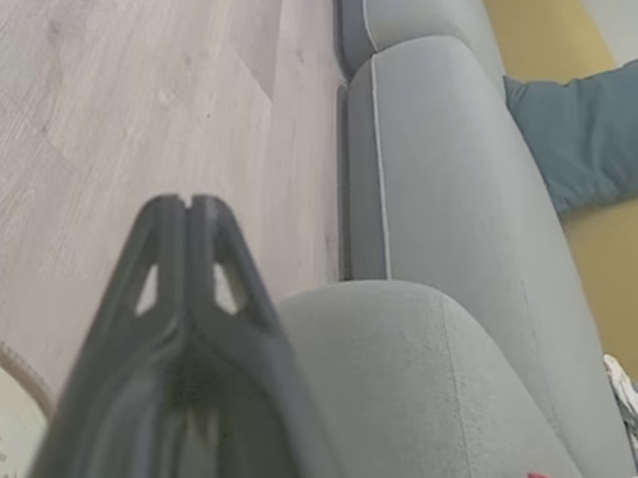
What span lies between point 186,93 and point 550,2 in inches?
77.12

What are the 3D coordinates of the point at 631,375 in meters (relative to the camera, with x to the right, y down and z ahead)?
(0.645, 0.279, 1.726)

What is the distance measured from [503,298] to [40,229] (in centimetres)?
78.0

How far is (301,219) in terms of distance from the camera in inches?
56.01

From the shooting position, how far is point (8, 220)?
2.340ft

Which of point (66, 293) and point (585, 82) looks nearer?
point (66, 293)

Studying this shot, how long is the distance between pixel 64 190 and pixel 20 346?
7.78 inches

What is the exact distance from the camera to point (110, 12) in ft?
3.33

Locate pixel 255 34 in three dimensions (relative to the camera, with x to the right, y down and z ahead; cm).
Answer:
(-13.4, -43.6, 155.1)

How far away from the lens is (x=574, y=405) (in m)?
1.20

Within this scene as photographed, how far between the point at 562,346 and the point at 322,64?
3.166 ft

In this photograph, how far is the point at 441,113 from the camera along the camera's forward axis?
1645mm

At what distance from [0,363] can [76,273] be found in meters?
0.33

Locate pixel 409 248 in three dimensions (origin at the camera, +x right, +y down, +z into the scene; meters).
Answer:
(0.159, 0.013, 1.421)

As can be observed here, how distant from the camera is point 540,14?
2682mm

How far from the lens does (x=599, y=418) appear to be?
4.274ft

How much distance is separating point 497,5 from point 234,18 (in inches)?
67.09

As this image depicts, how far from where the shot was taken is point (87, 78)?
91.5 cm

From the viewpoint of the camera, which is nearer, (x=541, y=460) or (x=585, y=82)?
(x=541, y=460)

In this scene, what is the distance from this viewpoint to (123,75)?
99.9 centimetres
